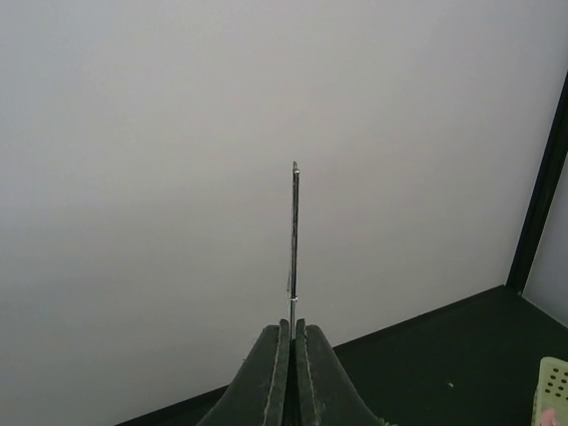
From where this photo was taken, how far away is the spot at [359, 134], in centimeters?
The camera is 58.9 centimeters from the spot at [359, 134].

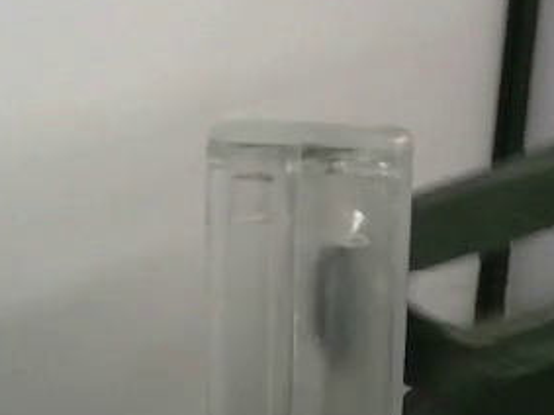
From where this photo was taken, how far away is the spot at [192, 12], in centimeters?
The camera is 48.1 centimeters from the spot at [192, 12].

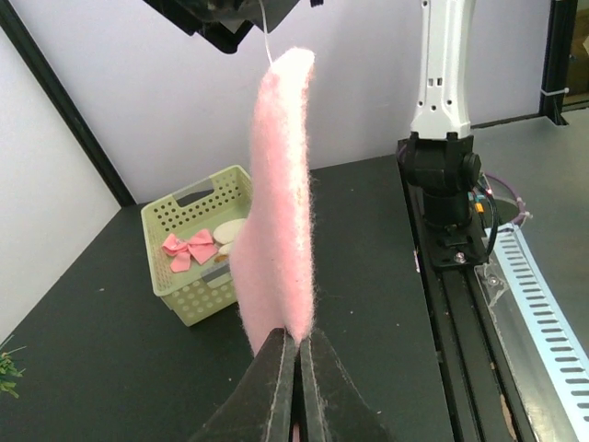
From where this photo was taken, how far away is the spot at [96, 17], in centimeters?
The camera is 72.8 centimeters from the spot at [96, 17].

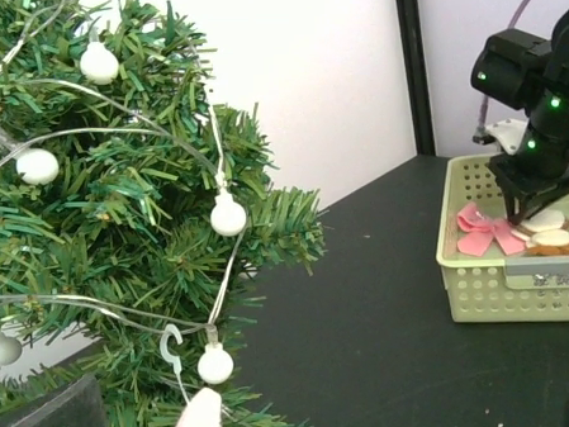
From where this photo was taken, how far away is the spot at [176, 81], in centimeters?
The camera is 24.0 centimeters from the spot at [176, 81].

